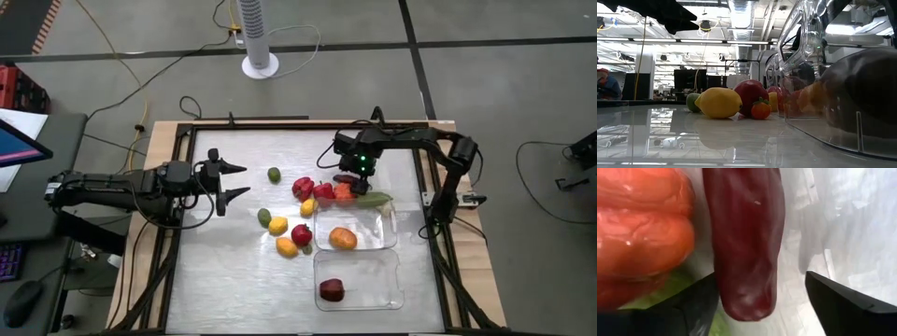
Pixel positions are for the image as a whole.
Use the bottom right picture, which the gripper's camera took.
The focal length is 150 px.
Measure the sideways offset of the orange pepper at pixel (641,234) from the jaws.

left: 4.9 cm

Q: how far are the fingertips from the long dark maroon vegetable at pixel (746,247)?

3.7 cm

